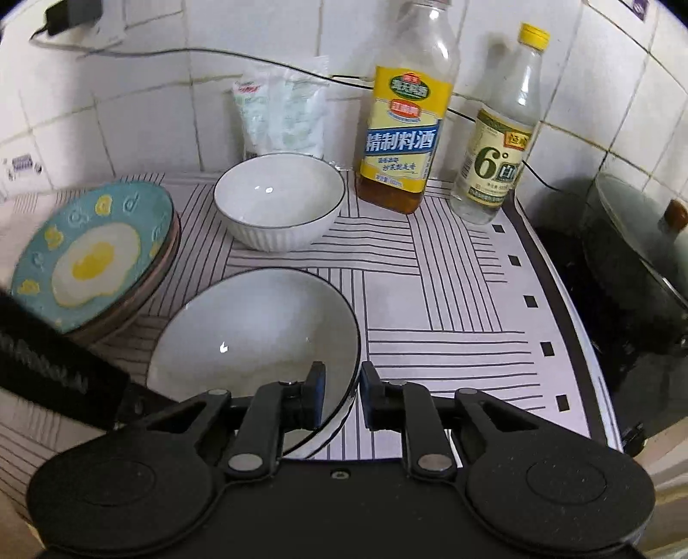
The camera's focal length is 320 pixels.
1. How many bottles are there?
Two bottles
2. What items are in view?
There are white bowls, two bottles, a plastic packet, a plate with an egg design, a lidded dark pan, a black cable and a black gripper.
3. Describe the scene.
A black gripper holds the edge of a white, dark-rimmed bowl over a kitchen counter covered with a striped mat. Behind it are a smaller white bowl, two bottles and a plastic packet against a white tiled wall. A blue-rimmed plate with an egg design is on the left, and a dark pan with a lid is on the right.
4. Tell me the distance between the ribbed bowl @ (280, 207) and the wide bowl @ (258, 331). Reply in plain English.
About 18.8 centimeters apart.
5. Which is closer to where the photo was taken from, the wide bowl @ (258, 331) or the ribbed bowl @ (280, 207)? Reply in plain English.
The wide bowl is nearer the lens.
